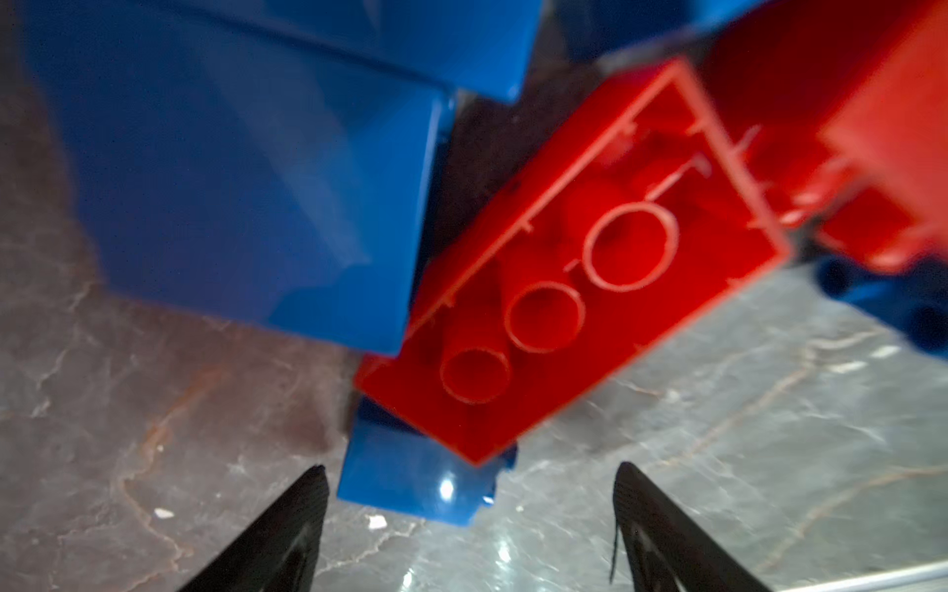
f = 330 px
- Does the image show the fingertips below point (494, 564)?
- No.
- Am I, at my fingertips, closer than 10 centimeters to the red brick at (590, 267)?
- yes
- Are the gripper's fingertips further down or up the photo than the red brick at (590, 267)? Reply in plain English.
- The gripper's fingertips are further down in the photo.
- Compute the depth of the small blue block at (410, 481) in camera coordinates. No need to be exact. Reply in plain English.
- Relative to the camera, the small blue block at (410, 481) sits at a depth of 9 centimeters.
